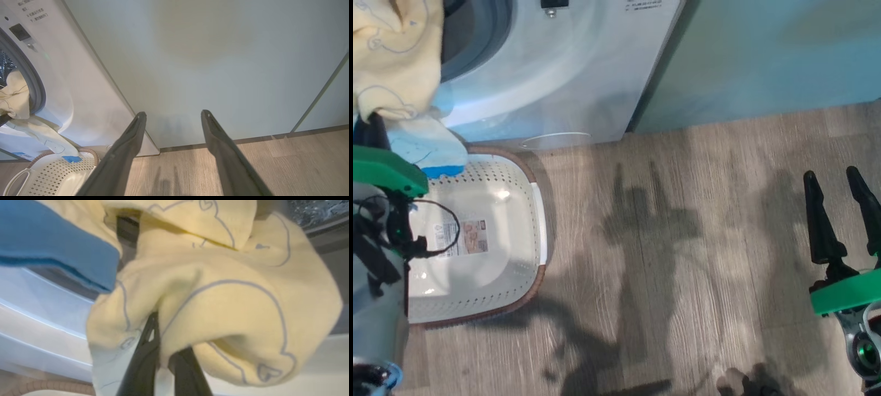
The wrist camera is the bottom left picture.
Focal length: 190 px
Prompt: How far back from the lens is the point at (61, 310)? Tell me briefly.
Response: It's 151 millimeters away.

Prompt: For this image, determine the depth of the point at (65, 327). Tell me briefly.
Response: Looks like 158 millimeters.

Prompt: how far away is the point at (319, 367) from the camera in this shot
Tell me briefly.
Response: Depth: 150 millimeters.

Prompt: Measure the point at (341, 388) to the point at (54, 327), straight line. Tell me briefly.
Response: It comes to 235 millimeters.

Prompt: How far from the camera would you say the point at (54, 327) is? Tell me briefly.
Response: Approximately 157 millimeters.

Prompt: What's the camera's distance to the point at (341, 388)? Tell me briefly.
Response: Approximately 150 millimeters.

